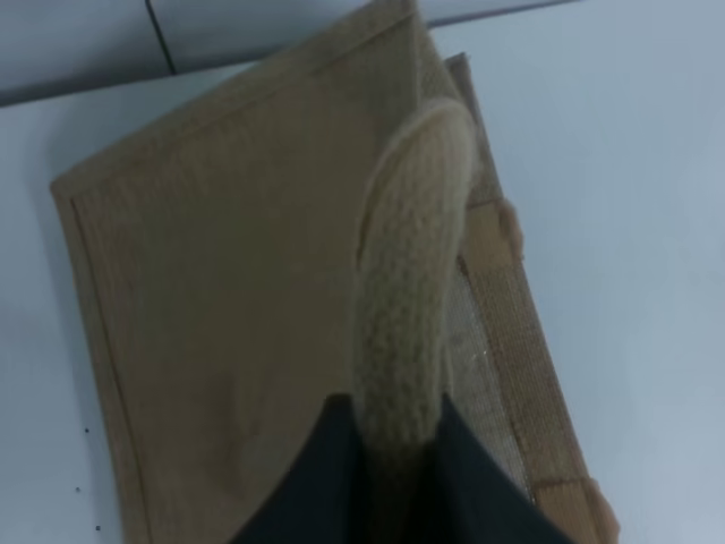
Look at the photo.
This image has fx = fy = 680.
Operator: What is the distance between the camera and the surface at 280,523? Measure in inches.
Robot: The distance from the camera to the surface at 280,523 comes out to 3.2 in.
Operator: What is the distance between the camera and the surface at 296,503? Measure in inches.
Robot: The distance from the camera to the surface at 296,503 comes out to 3.4 in.
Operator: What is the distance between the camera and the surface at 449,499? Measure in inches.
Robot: The distance from the camera to the surface at 449,499 comes out to 3.4 in.
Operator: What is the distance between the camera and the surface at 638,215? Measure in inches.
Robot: The distance from the camera to the surface at 638,215 comes out to 13.9 in.
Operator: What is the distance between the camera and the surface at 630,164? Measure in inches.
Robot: The distance from the camera to the surface at 630,164 comes out to 14.0 in.
